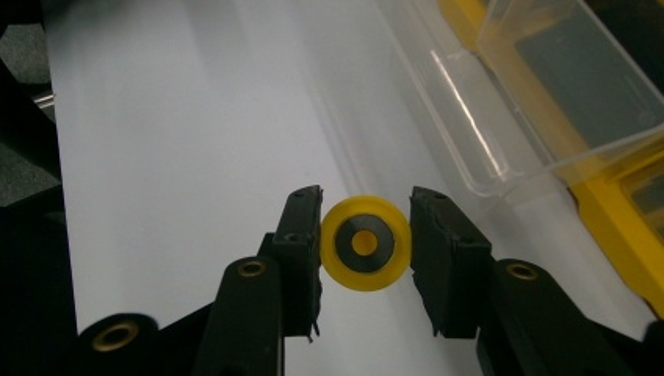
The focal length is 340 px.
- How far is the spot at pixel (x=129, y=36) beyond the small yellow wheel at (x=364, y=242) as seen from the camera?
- roughly 211mm
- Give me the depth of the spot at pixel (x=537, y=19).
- roughly 177mm
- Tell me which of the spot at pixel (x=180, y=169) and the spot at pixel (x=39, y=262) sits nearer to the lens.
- the spot at pixel (x=180, y=169)
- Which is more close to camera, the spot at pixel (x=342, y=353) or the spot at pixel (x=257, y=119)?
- the spot at pixel (x=342, y=353)
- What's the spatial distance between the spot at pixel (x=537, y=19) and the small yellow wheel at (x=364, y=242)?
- roughly 169mm
